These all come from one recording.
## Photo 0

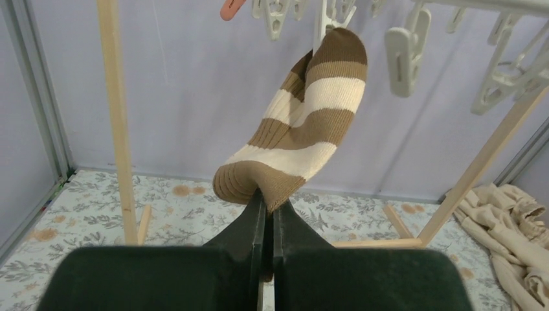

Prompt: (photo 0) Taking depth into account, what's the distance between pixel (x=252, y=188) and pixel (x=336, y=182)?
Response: 67.1 cm.

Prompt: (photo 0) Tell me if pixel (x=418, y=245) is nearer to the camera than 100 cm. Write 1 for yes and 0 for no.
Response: 1

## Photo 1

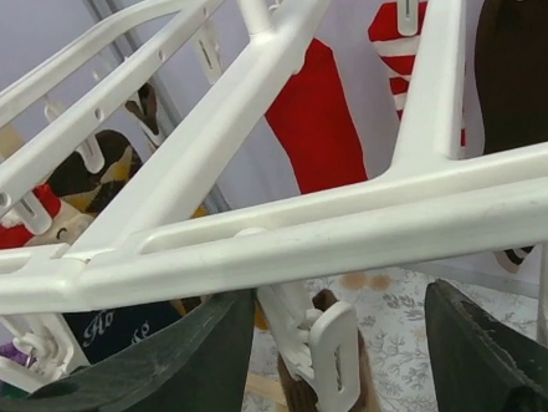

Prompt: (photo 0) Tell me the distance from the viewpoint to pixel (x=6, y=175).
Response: 49.4 cm.

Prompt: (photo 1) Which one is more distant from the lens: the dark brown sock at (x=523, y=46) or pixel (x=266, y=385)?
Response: Pixel (x=266, y=385).

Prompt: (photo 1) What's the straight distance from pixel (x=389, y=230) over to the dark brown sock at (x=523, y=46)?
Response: 30.1 cm.

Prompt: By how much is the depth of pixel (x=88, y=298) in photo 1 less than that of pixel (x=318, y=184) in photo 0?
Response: 63.6 cm.

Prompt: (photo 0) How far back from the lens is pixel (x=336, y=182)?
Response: 78.0 cm.

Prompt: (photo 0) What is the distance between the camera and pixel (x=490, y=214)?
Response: 74.1 cm.

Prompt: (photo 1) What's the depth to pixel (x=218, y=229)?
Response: 14.0 cm.

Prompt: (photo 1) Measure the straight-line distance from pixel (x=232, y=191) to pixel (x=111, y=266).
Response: 75.9 cm.

